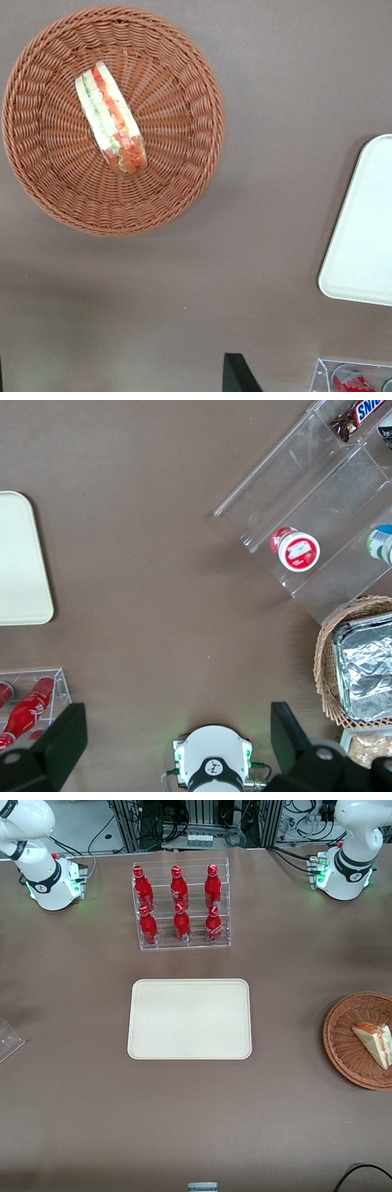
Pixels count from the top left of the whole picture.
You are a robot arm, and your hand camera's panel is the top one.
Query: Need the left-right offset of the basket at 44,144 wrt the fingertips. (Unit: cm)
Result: Left: 13 centimeters.
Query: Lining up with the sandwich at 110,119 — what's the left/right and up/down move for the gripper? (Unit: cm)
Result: Left: 2 centimeters and up: 14 centimeters.
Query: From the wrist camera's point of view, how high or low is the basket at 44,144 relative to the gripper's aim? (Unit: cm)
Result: Up: 12 centimeters.
